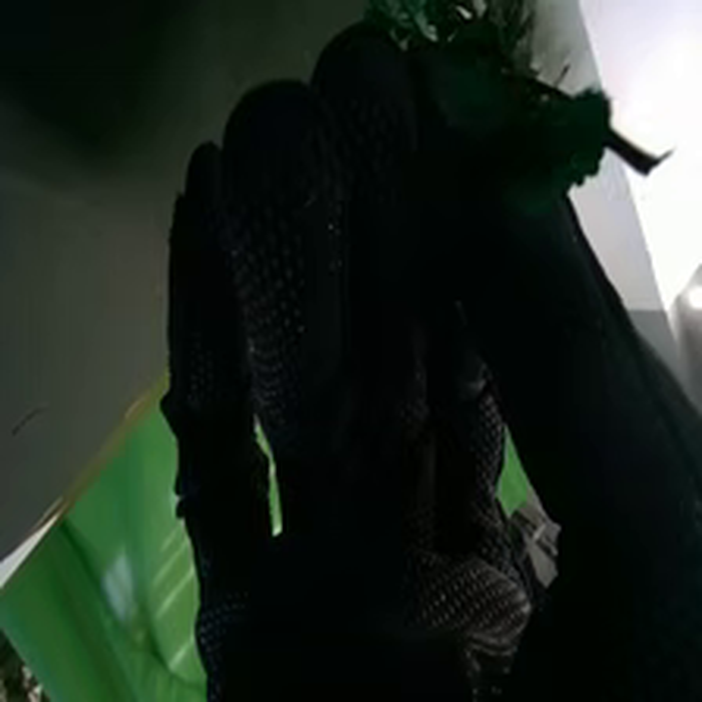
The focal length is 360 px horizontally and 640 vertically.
### From the camera, how far is point <155, 606>? No need to be exact. Tell me briefly.
The distance between the lens and point <155, 606> is 124 cm.

### Depth reading at point <133, 650>? No need to be exact. Tell me briefly.
The range from the camera to point <133, 650> is 122 cm.

### Depth reading at point <164, 462>? No need to be exact. Use a full sentence.
In this image, the depth of point <164, 462> is roughly 124 cm.

### Checking: how far is point <89, 631> from my camera right now? No need to be exact. Tell me briefly.
In camera coordinates, point <89, 631> has a depth of 119 cm.

### From this vantage point, how far off is point <158, 550>? No need to be exact. Tell me briefly.
The z-distance from the camera to point <158, 550> is 125 cm.

